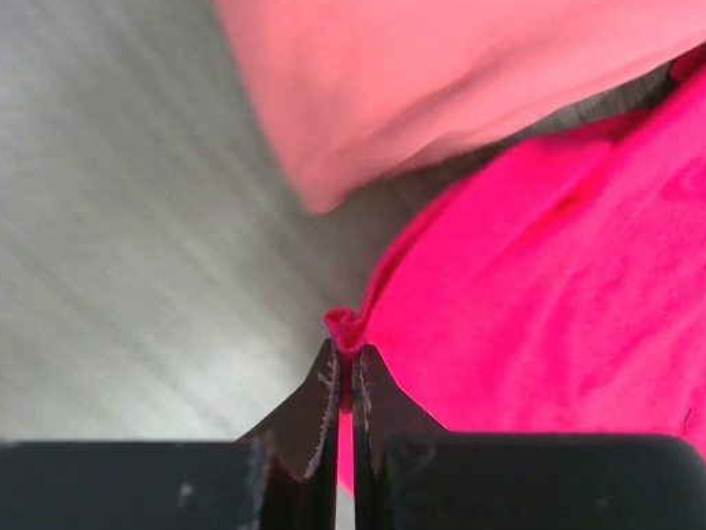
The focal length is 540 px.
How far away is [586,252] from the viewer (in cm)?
24.0

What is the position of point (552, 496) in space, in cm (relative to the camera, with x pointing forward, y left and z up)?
(3.1, -1.2, -1.4)

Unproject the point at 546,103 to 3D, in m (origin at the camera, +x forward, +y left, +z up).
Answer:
(0.184, -0.066, 0.055)

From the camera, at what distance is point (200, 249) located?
19.2 cm

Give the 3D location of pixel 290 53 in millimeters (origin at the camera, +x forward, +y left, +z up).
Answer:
(162, 19, 62)

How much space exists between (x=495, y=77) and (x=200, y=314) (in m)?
0.131

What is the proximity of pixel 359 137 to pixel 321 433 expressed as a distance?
0.374ft

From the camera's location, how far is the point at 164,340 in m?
0.197

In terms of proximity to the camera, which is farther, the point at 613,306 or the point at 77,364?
the point at 613,306

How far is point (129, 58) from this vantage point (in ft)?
0.554

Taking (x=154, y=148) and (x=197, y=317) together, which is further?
(x=197, y=317)

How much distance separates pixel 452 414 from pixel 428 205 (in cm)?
9.5

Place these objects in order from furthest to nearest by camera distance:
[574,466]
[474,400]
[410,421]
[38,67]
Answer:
[474,400], [38,67], [410,421], [574,466]

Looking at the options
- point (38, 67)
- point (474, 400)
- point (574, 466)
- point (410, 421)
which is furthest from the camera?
point (474, 400)

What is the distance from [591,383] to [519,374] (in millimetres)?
48

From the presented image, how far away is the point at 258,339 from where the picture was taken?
20.9 centimetres

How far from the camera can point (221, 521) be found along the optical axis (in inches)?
1.20

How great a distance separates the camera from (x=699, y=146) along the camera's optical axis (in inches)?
9.11

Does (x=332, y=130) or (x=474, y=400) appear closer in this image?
(x=332, y=130)

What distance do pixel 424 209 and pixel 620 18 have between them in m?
0.092

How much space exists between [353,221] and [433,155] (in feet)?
0.132

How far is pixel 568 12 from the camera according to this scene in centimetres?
17.3

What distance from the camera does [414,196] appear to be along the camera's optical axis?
0.697 ft
